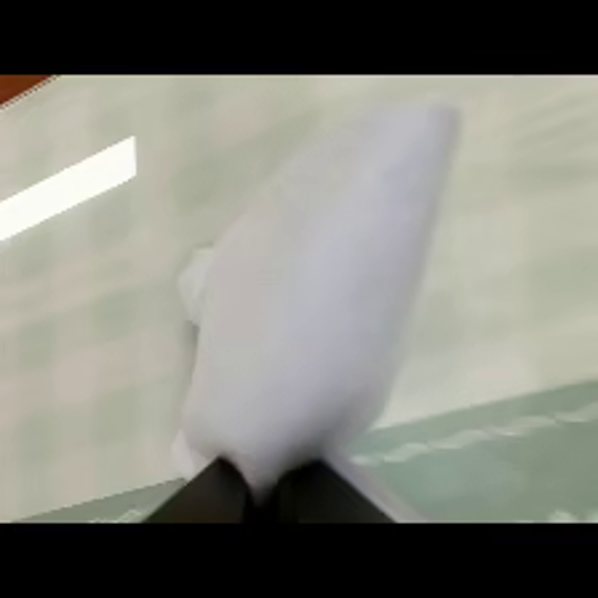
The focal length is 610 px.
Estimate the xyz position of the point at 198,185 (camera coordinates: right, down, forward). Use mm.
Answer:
(-48, -116, 482)

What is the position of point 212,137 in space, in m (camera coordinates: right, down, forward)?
(-0.037, -0.154, 0.482)

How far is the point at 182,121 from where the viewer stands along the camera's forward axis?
49.7cm

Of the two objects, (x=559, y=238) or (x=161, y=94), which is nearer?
(x=559, y=238)

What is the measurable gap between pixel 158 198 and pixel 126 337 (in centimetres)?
11.6

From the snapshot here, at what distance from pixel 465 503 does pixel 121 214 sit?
34.7cm

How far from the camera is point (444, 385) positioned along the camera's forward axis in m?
0.39

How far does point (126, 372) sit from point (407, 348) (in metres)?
0.22

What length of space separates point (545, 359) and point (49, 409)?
383 millimetres

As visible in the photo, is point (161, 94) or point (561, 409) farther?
point (161, 94)

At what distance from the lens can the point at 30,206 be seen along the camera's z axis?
1.858ft

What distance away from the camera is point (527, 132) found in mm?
380

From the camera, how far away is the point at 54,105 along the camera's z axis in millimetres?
569

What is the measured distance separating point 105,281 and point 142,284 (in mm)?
39

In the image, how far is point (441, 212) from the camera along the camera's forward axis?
399mm

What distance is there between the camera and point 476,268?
38.8 cm

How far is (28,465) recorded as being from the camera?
0.52m

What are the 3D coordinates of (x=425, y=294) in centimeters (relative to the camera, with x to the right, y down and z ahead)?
(10.9, -2.4, 40.0)

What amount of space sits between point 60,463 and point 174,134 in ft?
0.94

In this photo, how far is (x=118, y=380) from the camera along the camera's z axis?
0.49 metres
